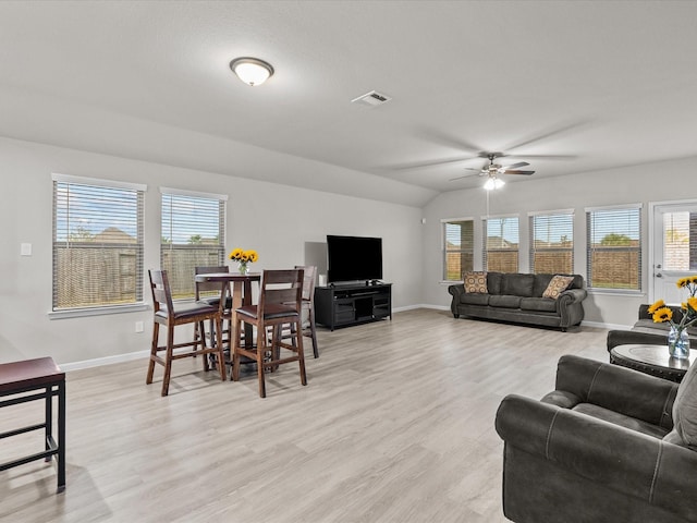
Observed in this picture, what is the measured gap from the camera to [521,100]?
352 cm

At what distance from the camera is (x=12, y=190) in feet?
12.5

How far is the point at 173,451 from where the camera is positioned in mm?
2377

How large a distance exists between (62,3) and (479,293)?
22.5 ft

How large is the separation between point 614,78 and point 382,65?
1.93 meters

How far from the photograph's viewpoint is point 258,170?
5.57 meters

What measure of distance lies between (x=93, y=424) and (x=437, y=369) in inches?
123

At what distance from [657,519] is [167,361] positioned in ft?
11.1

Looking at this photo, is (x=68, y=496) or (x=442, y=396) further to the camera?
(x=442, y=396)

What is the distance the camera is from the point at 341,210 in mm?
7156

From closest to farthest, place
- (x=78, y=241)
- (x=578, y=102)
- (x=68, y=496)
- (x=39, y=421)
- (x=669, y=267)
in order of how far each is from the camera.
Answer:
(x=68, y=496)
(x=39, y=421)
(x=578, y=102)
(x=78, y=241)
(x=669, y=267)

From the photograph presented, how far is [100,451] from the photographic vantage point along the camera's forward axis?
2385 millimetres

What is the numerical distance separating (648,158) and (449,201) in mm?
3580

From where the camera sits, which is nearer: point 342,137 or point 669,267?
point 342,137

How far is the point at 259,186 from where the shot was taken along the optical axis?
586 centimetres

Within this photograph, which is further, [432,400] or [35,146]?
[35,146]

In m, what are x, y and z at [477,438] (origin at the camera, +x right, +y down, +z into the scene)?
(0.87, 1.19, 2.54)

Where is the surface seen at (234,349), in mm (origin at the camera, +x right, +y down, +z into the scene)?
(-1121, 863, 3713)

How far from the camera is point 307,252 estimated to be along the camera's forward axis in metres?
6.55

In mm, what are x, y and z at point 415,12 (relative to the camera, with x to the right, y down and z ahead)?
(396, -1472, 2230)

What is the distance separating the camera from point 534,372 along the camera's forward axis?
4.00 m

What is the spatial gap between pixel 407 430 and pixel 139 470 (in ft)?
5.55

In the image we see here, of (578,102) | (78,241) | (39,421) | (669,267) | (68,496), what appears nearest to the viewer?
(68,496)
